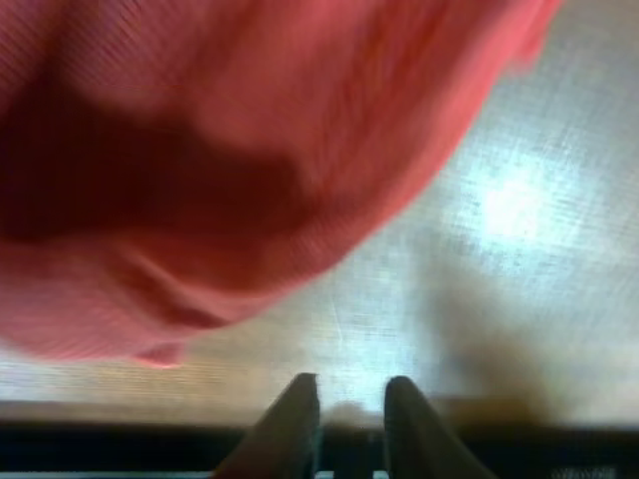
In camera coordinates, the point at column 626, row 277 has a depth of 18 cm.
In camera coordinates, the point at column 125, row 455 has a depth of 23 cm.
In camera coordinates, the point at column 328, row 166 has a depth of 14 cm.
